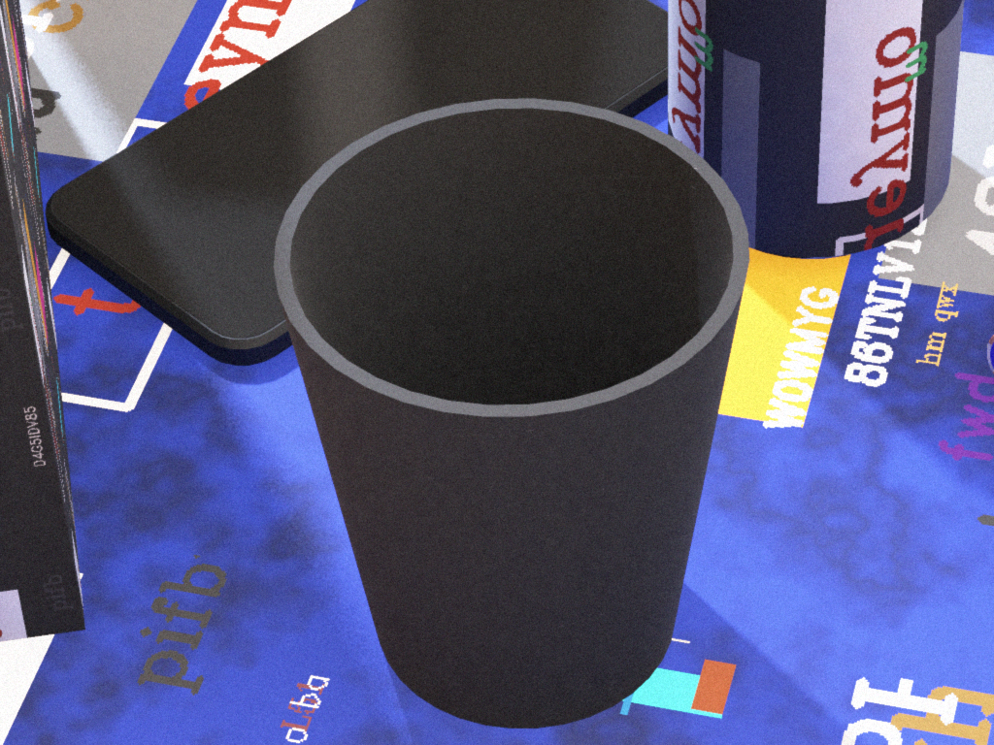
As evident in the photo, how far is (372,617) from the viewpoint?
679mm

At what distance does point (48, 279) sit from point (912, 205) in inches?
7.74

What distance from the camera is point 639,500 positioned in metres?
0.620

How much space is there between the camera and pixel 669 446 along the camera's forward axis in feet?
2.015

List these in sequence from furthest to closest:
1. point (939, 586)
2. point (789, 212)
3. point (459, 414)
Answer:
point (789, 212) → point (939, 586) → point (459, 414)

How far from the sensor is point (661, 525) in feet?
2.079

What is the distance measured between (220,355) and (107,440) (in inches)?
1.30

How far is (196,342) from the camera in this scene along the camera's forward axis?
749 mm

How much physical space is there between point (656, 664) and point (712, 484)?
2.12 inches

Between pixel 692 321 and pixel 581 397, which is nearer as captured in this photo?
pixel 581 397

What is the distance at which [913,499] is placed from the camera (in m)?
0.711

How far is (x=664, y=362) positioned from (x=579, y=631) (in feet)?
0.235

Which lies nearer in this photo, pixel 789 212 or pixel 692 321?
pixel 692 321

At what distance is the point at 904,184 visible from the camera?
75.1 centimetres

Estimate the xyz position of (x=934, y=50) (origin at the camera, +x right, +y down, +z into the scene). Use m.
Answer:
(0.096, -0.070, 0.730)

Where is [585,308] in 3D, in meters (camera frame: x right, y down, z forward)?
(0.018, -0.013, 0.675)

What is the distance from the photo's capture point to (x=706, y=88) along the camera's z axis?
73.9 cm

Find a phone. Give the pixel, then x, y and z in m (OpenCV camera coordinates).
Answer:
[301,108], at (-0.047, -0.063, 0.799)
